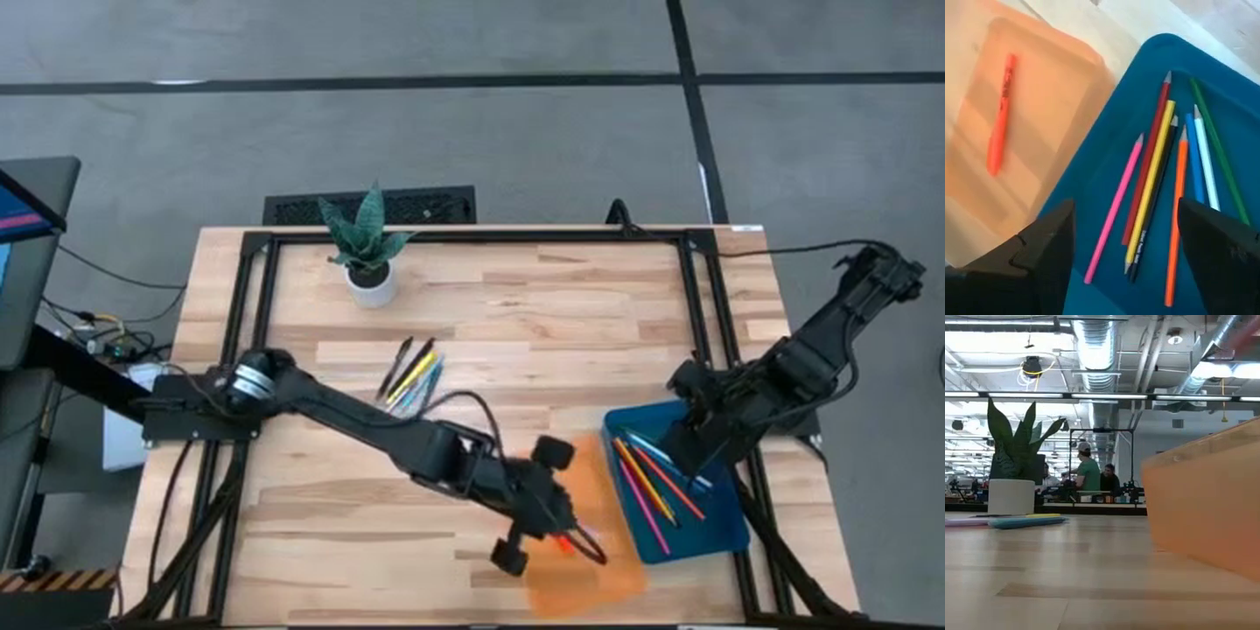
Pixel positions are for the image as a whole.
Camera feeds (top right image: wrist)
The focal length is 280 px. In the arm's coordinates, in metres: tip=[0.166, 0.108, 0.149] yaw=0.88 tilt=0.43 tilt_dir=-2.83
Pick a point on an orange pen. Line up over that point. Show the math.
Orange pen: pixel (1000, 115)
Where the gripper would land: (1174, 157)
Gap right in the picture ≈ -0.192 m
Gap up in the picture ≈ 0.038 m
Picture right, in the arm's axes = (cos(yaw), sin(yaw)) = (cos(0.88), sin(0.88)) = (0.637, 0.771)
Picture up, in the arm's axes = (-sin(yaw), cos(yaw)) = (-0.771, 0.637)
Move = gap right * picture right + gap up * picture up = -0.192 * (0.637, 0.771) + 0.038 * (-0.771, 0.637) = (-0.152, -0.124) m
Goal = tip + move = (0.166, 0.108) + (-0.152, -0.124) = (0.014, -0.016) m
Distance to move = sqrt((-0.152)^2 + (-0.124)^2) = 0.196 m
Lined up before moving (within 0.02 m)? 0.196 >= 0.02, so no
